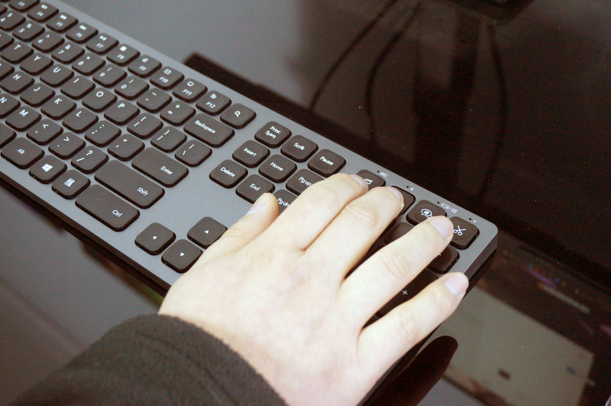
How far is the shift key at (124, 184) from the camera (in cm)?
46.7
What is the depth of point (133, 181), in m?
0.466
